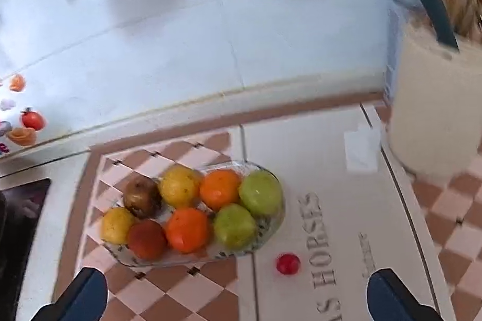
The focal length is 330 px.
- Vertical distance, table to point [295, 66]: 7.3 centimeters
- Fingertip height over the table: 27.8 centimeters
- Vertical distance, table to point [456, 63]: 20.0 centimeters
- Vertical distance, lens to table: 40.0 centimeters
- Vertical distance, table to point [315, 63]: 7.4 centimeters
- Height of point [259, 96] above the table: 3.0 centimeters
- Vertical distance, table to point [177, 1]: 24.4 centimeters
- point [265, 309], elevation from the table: 0.0 centimeters
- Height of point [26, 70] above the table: 22.5 centimeters
